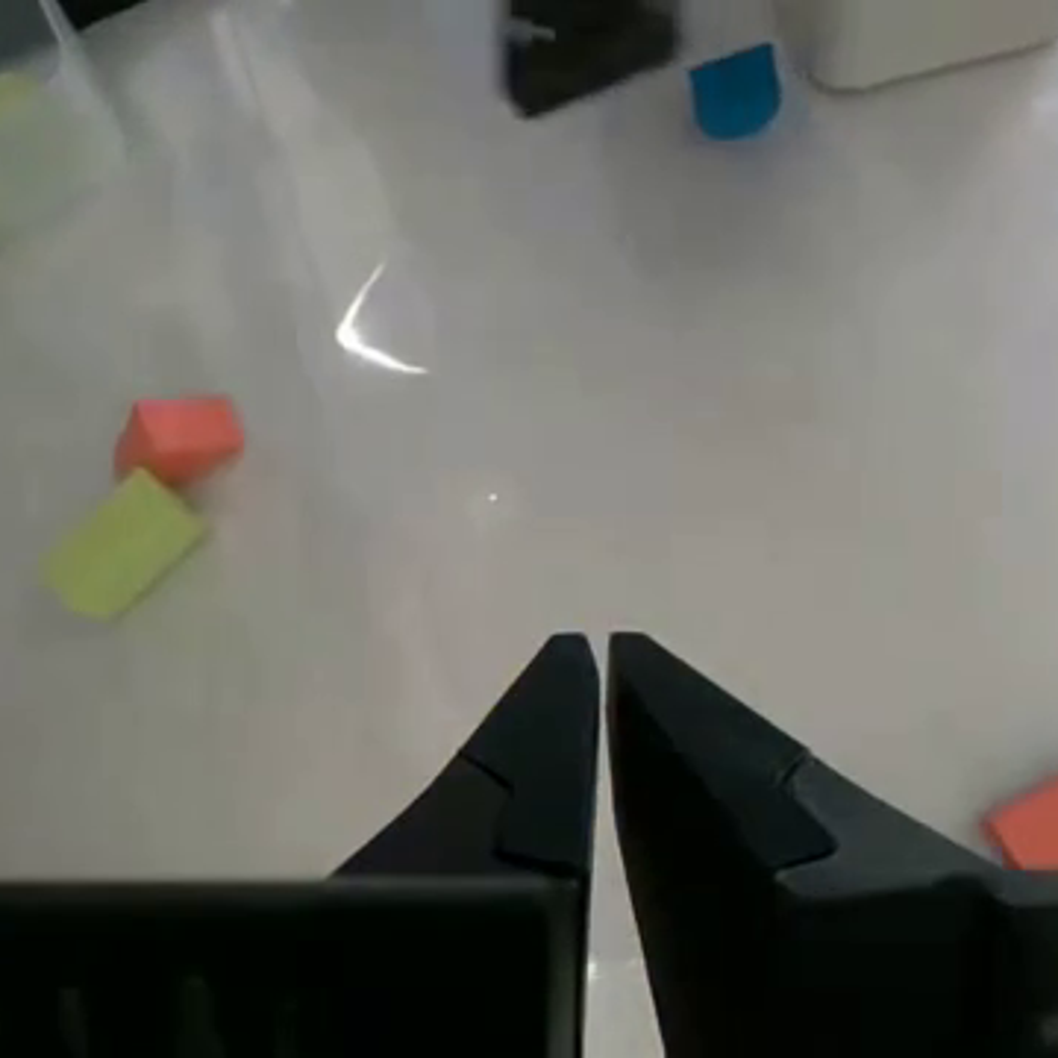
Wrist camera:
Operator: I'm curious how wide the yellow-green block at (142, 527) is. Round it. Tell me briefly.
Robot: The real-world width of the yellow-green block at (142, 527) is close to 4cm.
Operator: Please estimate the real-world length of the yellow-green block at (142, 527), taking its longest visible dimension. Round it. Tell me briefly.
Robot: The estimated length of the yellow-green block at (142, 527) is 6cm.
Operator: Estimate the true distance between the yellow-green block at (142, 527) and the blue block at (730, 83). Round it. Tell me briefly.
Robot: From the yellow-green block at (142, 527) to the blue block at (730, 83) it is 32cm.
